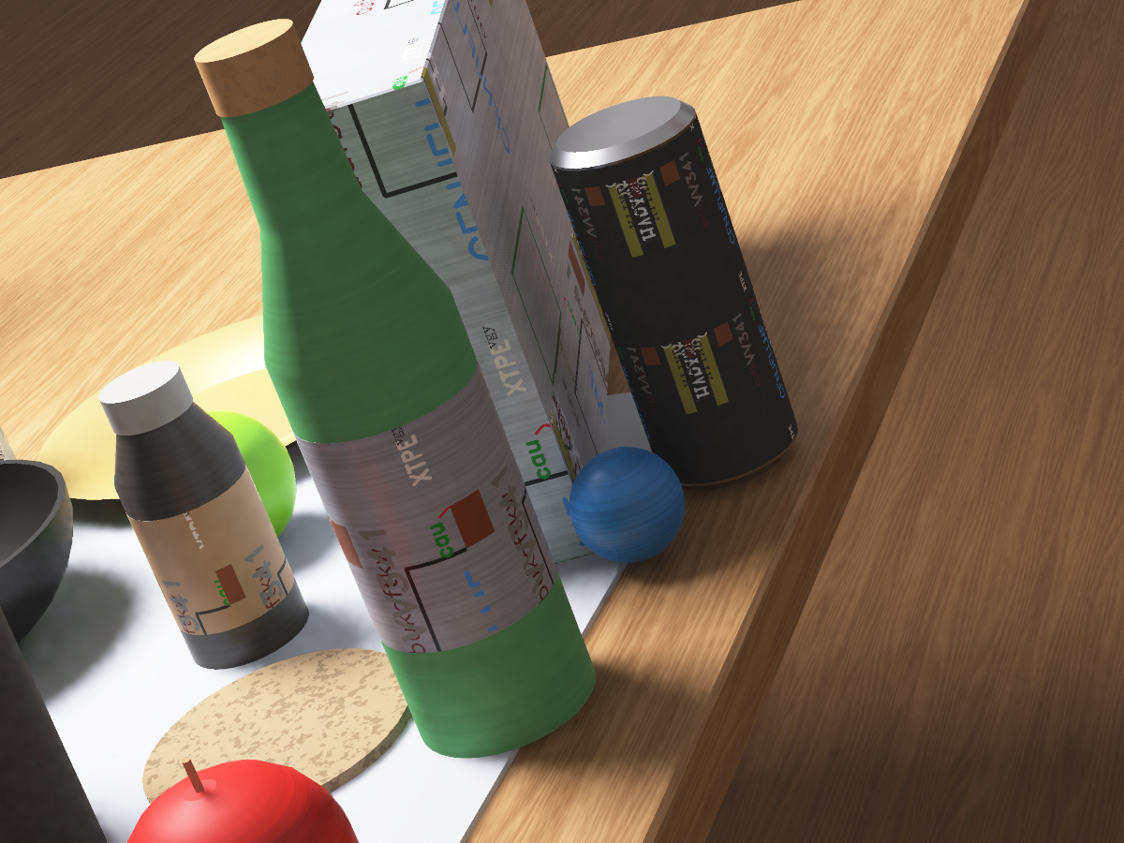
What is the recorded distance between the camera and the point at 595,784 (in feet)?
2.403

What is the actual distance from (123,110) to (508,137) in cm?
373.6

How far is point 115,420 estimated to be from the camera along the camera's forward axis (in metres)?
0.846

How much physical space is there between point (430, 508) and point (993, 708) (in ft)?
4.004

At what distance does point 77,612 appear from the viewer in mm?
962

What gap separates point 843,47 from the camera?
1.290m

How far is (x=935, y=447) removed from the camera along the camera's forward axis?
228.7 cm

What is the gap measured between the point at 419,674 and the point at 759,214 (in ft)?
1.370

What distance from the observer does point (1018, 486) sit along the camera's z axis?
2.168 metres

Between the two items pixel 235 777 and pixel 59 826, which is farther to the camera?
pixel 59 826

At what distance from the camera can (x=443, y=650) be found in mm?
747

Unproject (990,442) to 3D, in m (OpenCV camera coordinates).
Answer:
(0.396, 0.019, 2.259)

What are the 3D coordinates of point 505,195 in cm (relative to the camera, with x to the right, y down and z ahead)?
(-2.0, -8.1, 87.9)

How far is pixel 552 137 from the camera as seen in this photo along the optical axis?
1.027 meters

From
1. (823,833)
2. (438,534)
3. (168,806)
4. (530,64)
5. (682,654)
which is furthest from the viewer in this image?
(823,833)

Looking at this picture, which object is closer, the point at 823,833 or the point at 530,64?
the point at 530,64

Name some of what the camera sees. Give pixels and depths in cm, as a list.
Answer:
- bottle (396, 423): 71.5 cm
- coaster (290, 720): 81.7 cm

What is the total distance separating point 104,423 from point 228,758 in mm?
335
